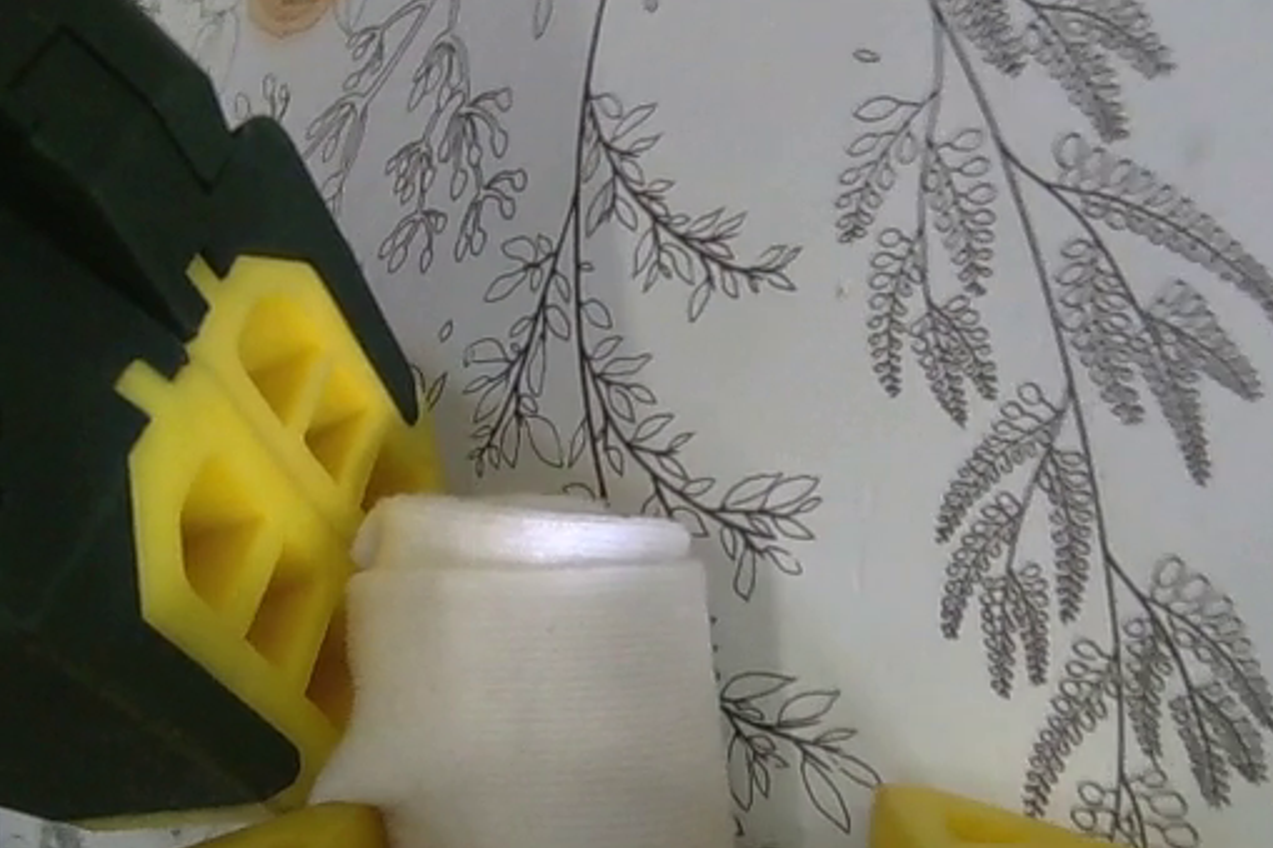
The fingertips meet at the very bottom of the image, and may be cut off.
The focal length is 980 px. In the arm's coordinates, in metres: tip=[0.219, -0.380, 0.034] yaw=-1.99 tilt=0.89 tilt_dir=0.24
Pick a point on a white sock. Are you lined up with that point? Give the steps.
White sock: pixel (543, 786)
Spot straight below the gripper: (617, 841)
Gap right in the image ≈ -0.002 m
Gap up in the image ≈ 0.005 m
Image right, in the arm's axes = (cos(yaw), sin(yaw)) = (cos(-1.99), sin(-1.99)) = (-0.407, -0.913)
Image up, in the arm's axes = (-sin(yaw), cos(yaw)) = (0.913, -0.407)
Move = gap right × image right + gap up × image up = -0.002 × (-0.407, -0.913) + 0.005 × (0.913, -0.407) = (0.005, 0.000) m
New position = tip + move = (0.219, -0.380) + (0.005, 0.000) = (0.224, -0.380) m
Distance to move = √(0.005² + 0.000²) = 0.005 m
Lined up (within 0.02 m)? 0.005 < 0.02, so yes
